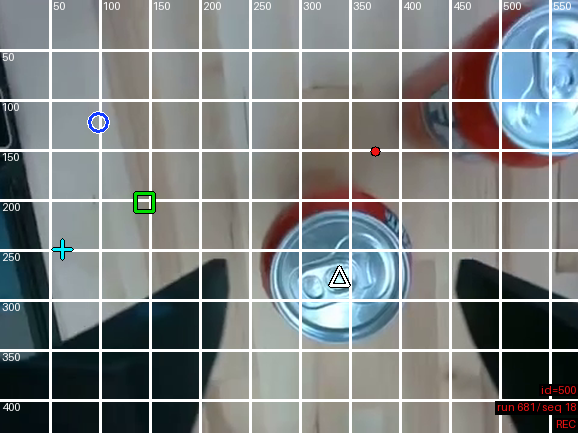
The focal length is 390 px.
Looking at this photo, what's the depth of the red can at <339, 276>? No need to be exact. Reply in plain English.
About 15 centimetres from the camera.
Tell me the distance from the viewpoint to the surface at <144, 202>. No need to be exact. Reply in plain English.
Roughly 28 centimetres.
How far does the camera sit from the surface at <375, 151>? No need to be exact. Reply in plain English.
About 26 centimetres.
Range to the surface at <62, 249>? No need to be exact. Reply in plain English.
Depth: 29 centimetres.
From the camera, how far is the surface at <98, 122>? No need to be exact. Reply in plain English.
Maybe 27 centimetres.
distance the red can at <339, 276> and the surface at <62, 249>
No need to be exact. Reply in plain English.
About 22 centimetres apart.
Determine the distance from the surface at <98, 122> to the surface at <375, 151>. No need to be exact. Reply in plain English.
I'd say 19 centimetres.
